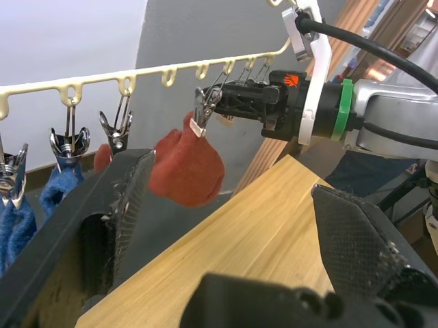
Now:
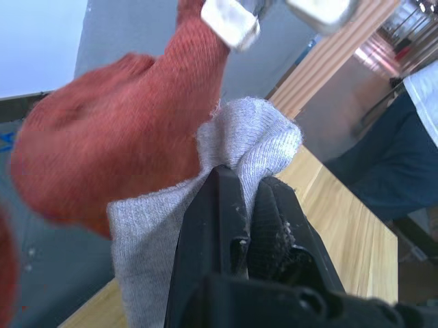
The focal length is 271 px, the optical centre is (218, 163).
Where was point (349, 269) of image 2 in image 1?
hidden
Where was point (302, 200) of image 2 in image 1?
[304, 200]
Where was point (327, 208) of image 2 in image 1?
hidden
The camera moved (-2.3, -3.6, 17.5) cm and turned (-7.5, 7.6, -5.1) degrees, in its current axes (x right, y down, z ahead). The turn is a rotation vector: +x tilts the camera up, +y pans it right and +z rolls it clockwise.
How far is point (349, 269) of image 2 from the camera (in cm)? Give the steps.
In image 1: hidden, so can't triangulate
Depth ≈ 33.6 cm
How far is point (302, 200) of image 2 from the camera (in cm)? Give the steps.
In image 1: (304, 200)
Lens distortion: small
Corrected for the turn = (304, 200) rotated by (7.5, -7.6, 5.1) degrees = (263, 169)
Shift in x = 263 - 302 = -39 px
Pixels from centre = 263 - 218 = 45 px
Depth = (focal length * move right - pixels from centre * move ahead) / shift = (271 * (-2.3) - 45 * 17.5) / (-39) = (-623.3 - 787.5) / (-39) = -1410.8 / (-39) = 36.2 cm
